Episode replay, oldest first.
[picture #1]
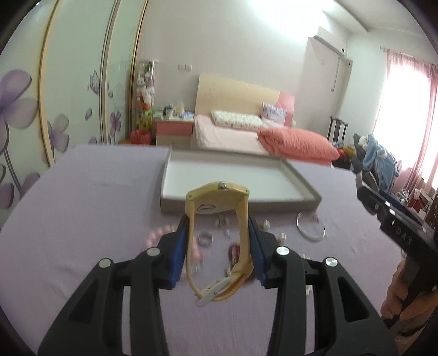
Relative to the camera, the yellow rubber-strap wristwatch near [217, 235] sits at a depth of 24.3 cm.
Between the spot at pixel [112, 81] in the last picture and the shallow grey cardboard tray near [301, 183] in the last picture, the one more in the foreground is the shallow grey cardboard tray near [301, 183] in the last picture.
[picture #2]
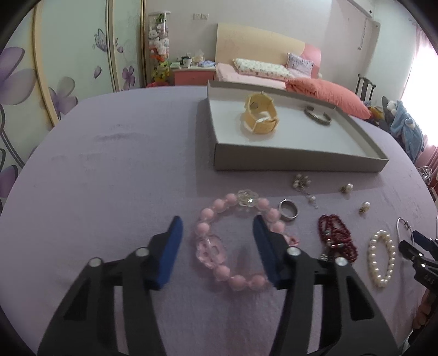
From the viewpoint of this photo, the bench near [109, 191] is 14.5 cm away.
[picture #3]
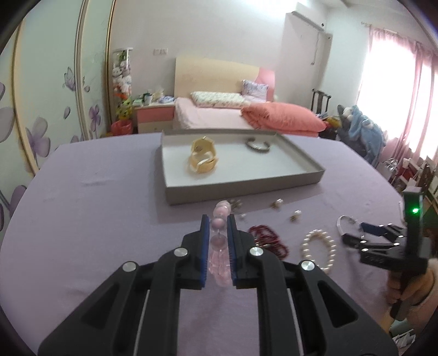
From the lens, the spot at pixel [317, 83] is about 247.1 cm away.
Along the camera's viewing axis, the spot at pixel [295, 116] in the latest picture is 127.5 cm out.
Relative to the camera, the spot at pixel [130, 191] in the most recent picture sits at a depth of 25.0 cm.
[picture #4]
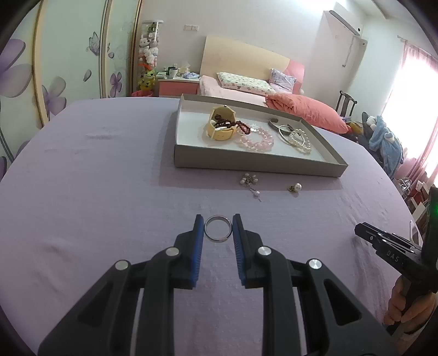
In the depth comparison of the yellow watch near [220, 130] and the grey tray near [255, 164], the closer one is the grey tray.
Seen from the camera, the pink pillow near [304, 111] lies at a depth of 111.1 cm.
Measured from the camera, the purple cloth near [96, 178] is 17.0 cm away.
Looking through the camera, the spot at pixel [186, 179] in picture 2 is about 16.4 cm away.
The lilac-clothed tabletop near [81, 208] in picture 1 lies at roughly 22.1 cm from the camera.
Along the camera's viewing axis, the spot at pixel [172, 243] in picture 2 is 9.0 cm out.
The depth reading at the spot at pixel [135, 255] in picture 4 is 12.4 cm.
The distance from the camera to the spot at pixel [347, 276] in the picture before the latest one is 15.9 cm.
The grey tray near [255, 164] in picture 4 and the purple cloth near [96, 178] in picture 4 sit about 21.1 cm from each other.
